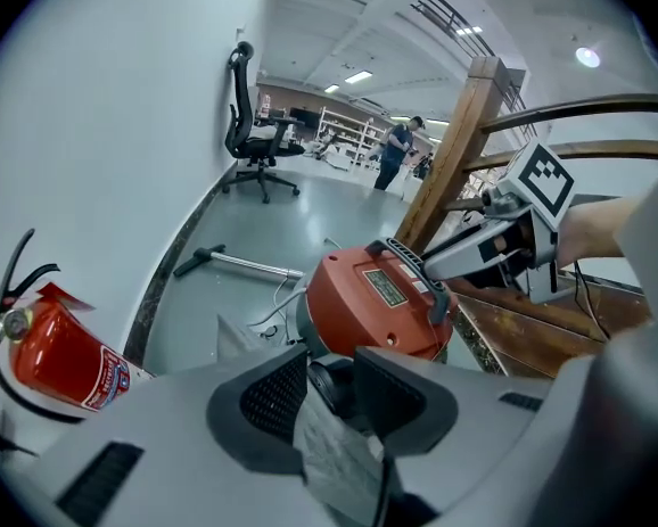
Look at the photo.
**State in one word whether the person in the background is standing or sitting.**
standing

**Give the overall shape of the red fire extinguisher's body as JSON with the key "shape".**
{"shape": "cylinder"}

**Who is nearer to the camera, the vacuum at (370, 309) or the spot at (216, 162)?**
The vacuum at (370, 309).

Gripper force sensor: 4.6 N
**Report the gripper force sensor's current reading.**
4.6 N

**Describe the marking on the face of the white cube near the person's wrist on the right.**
black-and-white square fiducial marker

